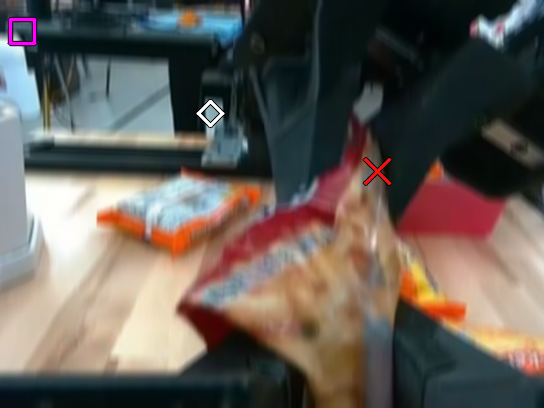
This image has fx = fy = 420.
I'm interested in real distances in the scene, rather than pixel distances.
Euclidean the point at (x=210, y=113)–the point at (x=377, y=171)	894 mm.
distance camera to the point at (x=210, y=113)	965 mm.
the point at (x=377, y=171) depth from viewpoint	109 mm.
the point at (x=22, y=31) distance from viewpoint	922 mm.
